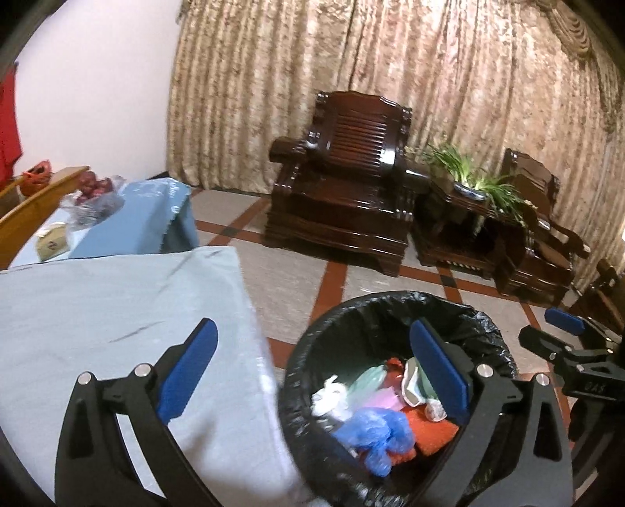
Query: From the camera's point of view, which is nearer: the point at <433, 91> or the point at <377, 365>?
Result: The point at <377, 365>
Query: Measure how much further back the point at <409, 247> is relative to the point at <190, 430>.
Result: Approx. 58 inches
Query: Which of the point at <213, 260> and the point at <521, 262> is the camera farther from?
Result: The point at <521, 262>
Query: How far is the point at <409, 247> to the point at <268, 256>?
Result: Approx. 39 inches
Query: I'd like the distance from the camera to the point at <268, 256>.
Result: Approx. 54 inches
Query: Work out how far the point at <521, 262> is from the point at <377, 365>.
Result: Approx. 59 inches
